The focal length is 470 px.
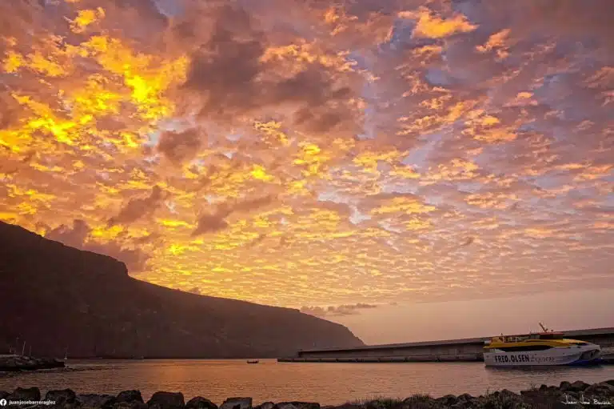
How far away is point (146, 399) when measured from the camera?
56812mm

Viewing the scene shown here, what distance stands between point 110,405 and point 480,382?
5107 cm

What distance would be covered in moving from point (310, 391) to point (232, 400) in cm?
3294

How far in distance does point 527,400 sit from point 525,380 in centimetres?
4164

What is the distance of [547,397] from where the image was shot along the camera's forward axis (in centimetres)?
3241

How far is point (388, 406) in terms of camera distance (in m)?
31.9

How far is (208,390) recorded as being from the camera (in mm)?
74125

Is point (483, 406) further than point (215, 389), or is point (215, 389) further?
point (215, 389)

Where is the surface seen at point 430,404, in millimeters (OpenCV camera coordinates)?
(8617, 13943, 32469)

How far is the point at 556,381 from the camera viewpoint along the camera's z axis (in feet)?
205

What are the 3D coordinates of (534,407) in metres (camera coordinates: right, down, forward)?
(13.41, 11.97, 27.44)

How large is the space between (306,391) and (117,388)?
35.2 meters

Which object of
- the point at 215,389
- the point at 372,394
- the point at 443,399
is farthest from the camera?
the point at 215,389

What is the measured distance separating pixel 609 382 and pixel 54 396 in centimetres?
4666

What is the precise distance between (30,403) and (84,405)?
4.14 metres

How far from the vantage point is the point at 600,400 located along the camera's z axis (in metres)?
30.2

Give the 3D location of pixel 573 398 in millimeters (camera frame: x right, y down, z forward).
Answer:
(18207, 13212, 31781)

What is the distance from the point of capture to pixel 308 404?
1320 inches

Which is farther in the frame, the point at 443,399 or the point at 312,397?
the point at 312,397

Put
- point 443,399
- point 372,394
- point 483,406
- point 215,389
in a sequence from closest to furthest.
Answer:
1. point 483,406
2. point 443,399
3. point 372,394
4. point 215,389

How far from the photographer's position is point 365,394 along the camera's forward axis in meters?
58.4

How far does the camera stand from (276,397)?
59.4 meters

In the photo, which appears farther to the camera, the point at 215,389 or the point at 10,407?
the point at 215,389
